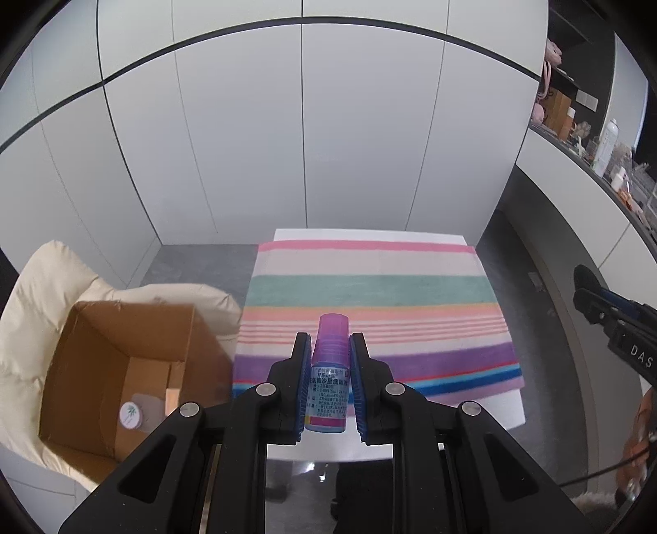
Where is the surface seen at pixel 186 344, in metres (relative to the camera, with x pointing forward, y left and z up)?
(0.380, 0.244, -0.114)

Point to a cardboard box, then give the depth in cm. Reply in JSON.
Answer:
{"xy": [123, 341], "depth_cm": 37.6}

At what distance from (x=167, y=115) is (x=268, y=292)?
0.864 metres

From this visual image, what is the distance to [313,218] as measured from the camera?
1.121 m

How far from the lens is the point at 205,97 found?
66.5 centimetres

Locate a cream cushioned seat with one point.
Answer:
[36,288]

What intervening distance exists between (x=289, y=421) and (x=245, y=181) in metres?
1.064

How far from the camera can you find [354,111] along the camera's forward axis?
732 millimetres

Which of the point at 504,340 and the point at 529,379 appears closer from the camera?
the point at 504,340

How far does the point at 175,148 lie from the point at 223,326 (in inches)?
33.48

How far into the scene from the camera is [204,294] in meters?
0.444

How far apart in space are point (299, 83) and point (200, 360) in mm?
844

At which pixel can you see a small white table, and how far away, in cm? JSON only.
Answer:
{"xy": [505, 409], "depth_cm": 35.5}

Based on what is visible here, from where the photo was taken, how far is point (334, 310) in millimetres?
503

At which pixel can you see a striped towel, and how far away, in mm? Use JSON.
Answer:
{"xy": [369, 288], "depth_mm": 540}

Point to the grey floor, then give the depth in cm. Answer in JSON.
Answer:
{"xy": [196, 263], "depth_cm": 118.1}

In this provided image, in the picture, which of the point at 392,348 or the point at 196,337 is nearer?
the point at 196,337

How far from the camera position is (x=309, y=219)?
1127 mm

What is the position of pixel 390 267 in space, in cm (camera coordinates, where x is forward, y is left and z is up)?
(58.0, -14.8, 2.5)

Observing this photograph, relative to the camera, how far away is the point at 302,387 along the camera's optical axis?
0.082 m

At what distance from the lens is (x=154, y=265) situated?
46.05 inches

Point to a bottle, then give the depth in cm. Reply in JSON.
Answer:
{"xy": [328, 378], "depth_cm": 11.1}
